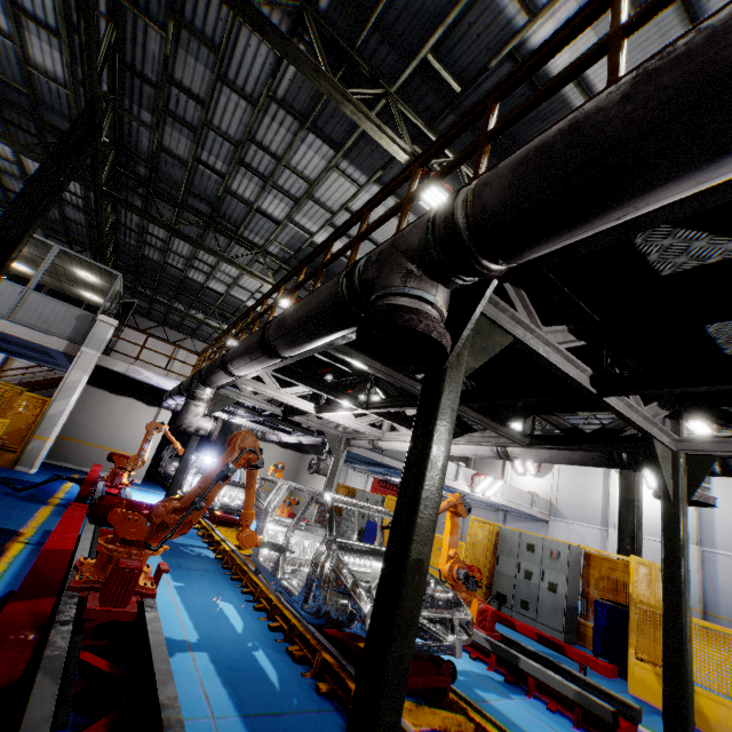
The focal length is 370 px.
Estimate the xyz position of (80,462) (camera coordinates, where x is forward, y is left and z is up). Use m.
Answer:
(14.98, 11.68, -3.95)

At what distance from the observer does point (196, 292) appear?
60.5 ft

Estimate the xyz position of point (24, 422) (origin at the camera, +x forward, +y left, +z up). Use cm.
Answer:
(1141, 1064, -176)

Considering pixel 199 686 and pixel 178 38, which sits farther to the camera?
pixel 178 38

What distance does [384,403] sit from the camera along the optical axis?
6.38 meters

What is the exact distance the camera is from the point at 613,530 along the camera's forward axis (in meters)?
22.9

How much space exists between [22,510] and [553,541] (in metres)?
12.0

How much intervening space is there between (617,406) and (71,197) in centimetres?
1771

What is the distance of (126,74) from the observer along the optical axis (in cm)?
820

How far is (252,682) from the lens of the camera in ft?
11.8

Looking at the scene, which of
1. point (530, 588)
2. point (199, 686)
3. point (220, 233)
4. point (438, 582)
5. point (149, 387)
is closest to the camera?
point (199, 686)

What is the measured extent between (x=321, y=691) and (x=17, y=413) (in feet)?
42.6

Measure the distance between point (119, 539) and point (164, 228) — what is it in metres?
10.4

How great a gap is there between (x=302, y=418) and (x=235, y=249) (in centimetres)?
747

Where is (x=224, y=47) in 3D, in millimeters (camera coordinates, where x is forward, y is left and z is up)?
(7027, 2712, 6116)

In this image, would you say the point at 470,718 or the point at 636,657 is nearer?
the point at 470,718

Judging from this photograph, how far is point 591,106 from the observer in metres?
1.40

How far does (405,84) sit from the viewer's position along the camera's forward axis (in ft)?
22.5

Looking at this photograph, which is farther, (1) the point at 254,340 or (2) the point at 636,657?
(2) the point at 636,657

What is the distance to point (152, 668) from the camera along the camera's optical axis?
2.72 m

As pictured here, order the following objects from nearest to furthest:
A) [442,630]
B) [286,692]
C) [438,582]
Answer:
[286,692] < [442,630] < [438,582]

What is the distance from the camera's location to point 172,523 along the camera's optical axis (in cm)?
418

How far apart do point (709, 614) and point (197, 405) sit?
2617cm
